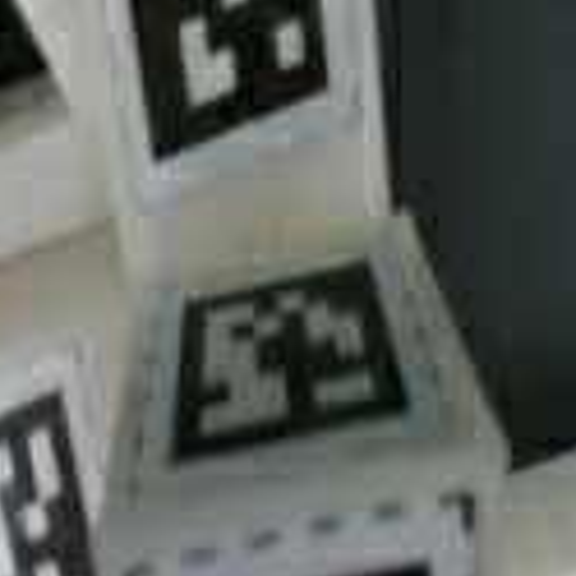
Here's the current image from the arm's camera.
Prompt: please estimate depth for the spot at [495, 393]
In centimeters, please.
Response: Depth: 20.4 cm.

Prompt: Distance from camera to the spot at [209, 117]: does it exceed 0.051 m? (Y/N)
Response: Y

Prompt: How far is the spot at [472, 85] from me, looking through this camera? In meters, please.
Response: It's roughly 0.184 m from the lens.

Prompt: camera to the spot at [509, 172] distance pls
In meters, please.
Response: 0.189 m.

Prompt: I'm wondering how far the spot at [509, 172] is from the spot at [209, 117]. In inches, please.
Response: roughly 4.5 in

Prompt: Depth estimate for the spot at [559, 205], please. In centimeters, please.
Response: About 19.2 cm.

